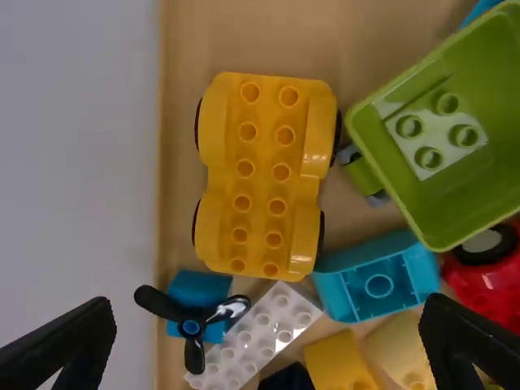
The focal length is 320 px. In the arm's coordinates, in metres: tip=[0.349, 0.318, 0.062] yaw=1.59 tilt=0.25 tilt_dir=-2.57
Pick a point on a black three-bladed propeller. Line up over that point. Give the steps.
Black three-bladed propeller: pixel (192, 327)
Spot straight below the gripper: (284, 242)
Offset right in the picture ≈ -0.051 m
Offset up in the picture ≈ -0.056 m
Picture right, in the arm's axes = (cos(yaw), sin(yaw)) = (cos(1.59), sin(1.59)) = (-0.019, 1.000)
Picture up, in the arm's axes = (-sin(yaw), cos(yaw)) = (-1.000, -0.019)
Move = offset right * picture right + offset up * picture up = -0.051 * (-0.019, 1.000) + (-0.056) * (-1.000, -0.019) = (0.057, -0.050) m
Goal = tip + move = (0.349, 0.318) + (0.057, -0.050) = (0.406, 0.268) m
Length of the move = sqrt(0.057^2 + (-0.050)^2) = 0.076 m
Lined up to begin with (within 0.02 m)? 0.076 >= 0.02, so no
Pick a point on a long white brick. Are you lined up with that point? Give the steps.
Long white brick: pixel (267, 329)
Spot straight below the gripper: (284, 242)
Offset right in the picture ≈ -0.011 m
Offset up in the picture ≈ -0.063 m
Picture right, in the arm's axes = (cos(yaw), sin(yaw)) = (cos(1.59), sin(1.59)) = (-0.019, 1.000)
Picture up, in the arm's axes = (-sin(yaw), cos(yaw)) = (-1.000, -0.019)
Move = offset right * picture right + offset up * picture up = -0.011 * (-0.019, 1.000) + (-0.063) * (-1.000, -0.019) = (0.063, -0.010) m
Goal = tip + move = (0.349, 0.318) + (0.063, -0.010) = (0.412, 0.308) m
Length of the move = sqrt(0.063^2 + (-0.010)^2) = 0.064 m
Lined up (within 0.02 m)? 0.064 >= 0.02, so no
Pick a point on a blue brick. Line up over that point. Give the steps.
Blue brick: pixel (199, 284)
Spot straight below the gripper: (284, 242)
Offset right in the picture ≈ -0.050 m
Offset up in the picture ≈ -0.034 m
Picture right, in the arm's axes = (cos(yaw), sin(yaw)) = (cos(1.59), sin(1.59)) = (-0.019, 1.000)
Picture up, in the arm's axes = (-sin(yaw), cos(yaw)) = (-1.000, -0.019)
Move = offset right * picture right + offset up * picture up = -0.050 * (-0.019, 1.000) + (-0.034) * (-1.000, -0.019) = (0.035, -0.049) m
Goal = tip + move = (0.349, 0.318) + (0.035, -0.049) = (0.384, 0.269) m
Length of the move = sqrt(0.035^2 + (-0.049)^2) = 0.060 m
Lined up to begin with (within 0.02 m)? 0.060 >= 0.02, so no
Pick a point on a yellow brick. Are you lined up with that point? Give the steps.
Yellow brick: pixel (337, 361)
Spot straight below the gripper: (284, 242)
Offset right in the picture ≈ 0.030 m
Offset up in the picture ≈ -0.080 m
Picture right, in the arm's axes = (cos(yaw), sin(yaw)) = (cos(1.59), sin(1.59)) = (-0.019, 1.000)
Picture up, in the arm's axes = (-sin(yaw), cos(yaw)) = (-1.000, -0.019)
Move = offset right * picture right + offset up * picture up = 0.030 * (-0.019, 1.000) + (-0.080) * (-1.000, -0.019) = (0.079, 0.032) m
Goal = tip + move = (0.349, 0.318) + (0.079, 0.032) = (0.428, 0.350) m
Length of the move = sqrt(0.079^2 + 0.032^2) = 0.085 m
Lined up (within 0.02 m)? 0.085 >= 0.02, so no
